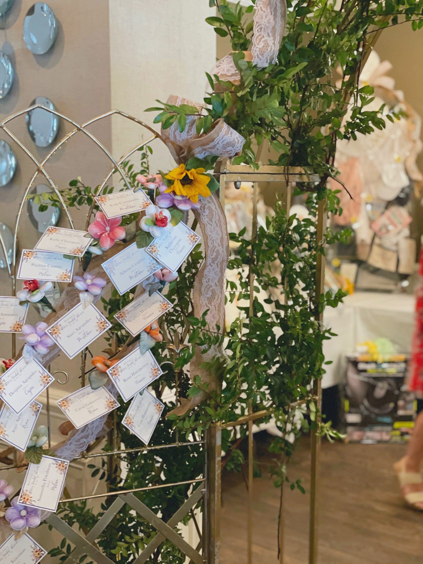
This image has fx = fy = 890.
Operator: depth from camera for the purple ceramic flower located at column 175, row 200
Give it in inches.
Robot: 61.2
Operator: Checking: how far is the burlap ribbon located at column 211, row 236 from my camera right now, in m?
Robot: 1.611
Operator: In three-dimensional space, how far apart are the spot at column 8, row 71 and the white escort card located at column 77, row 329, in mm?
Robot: 964
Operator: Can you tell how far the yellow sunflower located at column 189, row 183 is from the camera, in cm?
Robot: 155.6
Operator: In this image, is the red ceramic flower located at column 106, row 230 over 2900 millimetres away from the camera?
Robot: no
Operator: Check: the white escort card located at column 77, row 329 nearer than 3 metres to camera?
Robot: yes
